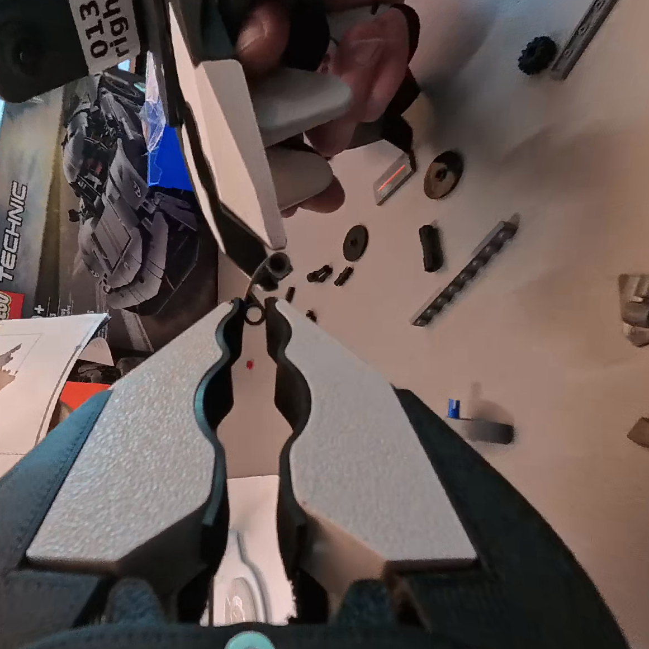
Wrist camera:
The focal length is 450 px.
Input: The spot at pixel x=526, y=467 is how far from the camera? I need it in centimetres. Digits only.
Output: 19.0
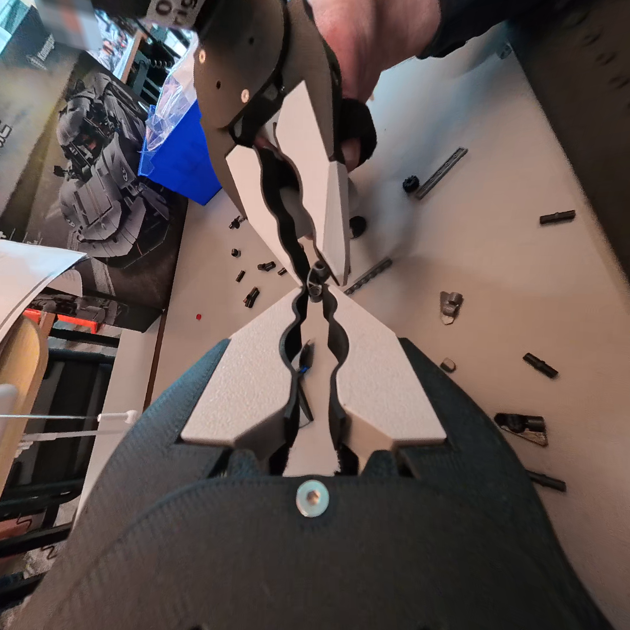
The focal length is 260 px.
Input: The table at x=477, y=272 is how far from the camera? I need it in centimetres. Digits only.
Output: 18.4
